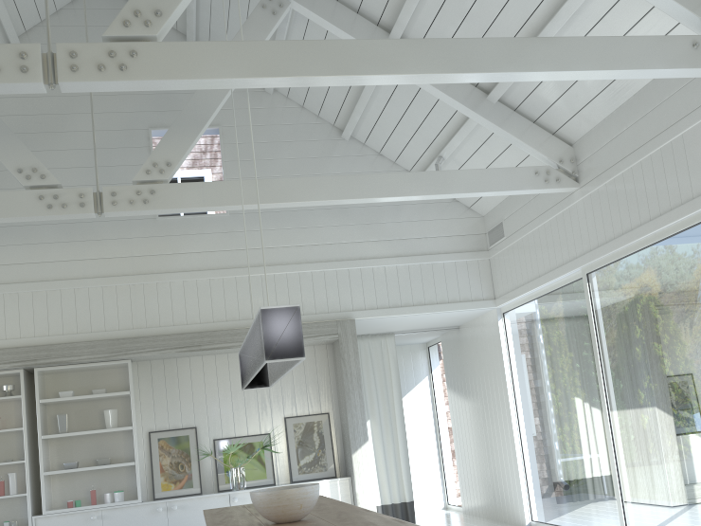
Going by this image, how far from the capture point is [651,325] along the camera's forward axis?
20.8 ft

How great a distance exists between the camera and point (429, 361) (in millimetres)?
12218

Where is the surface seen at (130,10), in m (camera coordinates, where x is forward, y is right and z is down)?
(4.39, -1.13, -1.29)

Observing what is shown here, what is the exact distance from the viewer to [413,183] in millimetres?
6985

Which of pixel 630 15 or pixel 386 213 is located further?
pixel 386 213

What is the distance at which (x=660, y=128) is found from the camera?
604 cm

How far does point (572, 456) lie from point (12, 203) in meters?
5.40

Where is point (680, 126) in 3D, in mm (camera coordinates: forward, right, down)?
(5802, 2273, -935)

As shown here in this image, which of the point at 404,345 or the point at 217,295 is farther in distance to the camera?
the point at 404,345

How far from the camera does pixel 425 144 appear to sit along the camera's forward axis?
28.7ft

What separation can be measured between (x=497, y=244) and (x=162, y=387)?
393 centimetres

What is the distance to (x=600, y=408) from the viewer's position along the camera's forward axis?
23.9 ft

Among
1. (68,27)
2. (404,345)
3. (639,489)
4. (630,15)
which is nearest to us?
(630,15)

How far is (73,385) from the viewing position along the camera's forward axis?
28.8 ft

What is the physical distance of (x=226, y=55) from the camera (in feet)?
14.6

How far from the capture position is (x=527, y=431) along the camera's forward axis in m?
8.87

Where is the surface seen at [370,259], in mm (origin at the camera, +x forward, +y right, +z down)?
(9169, 224, -37)

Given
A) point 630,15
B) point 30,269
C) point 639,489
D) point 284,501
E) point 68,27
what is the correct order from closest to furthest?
1. point 284,501
2. point 630,15
3. point 639,489
4. point 30,269
5. point 68,27

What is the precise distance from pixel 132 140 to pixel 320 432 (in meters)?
3.71

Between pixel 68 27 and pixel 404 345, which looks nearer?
pixel 68 27

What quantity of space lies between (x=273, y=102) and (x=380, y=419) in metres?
3.96

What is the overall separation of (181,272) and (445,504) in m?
5.55

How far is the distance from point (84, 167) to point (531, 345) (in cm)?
501
